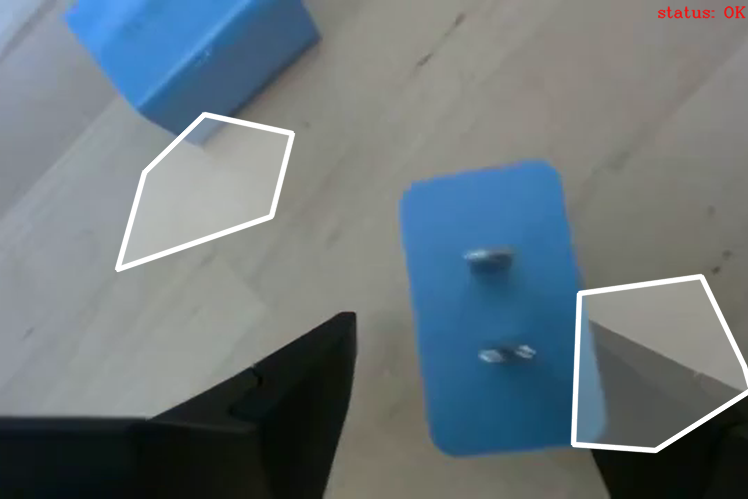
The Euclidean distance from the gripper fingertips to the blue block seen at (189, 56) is 101 millimetres.
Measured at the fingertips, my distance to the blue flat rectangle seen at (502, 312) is 39 millimetres.
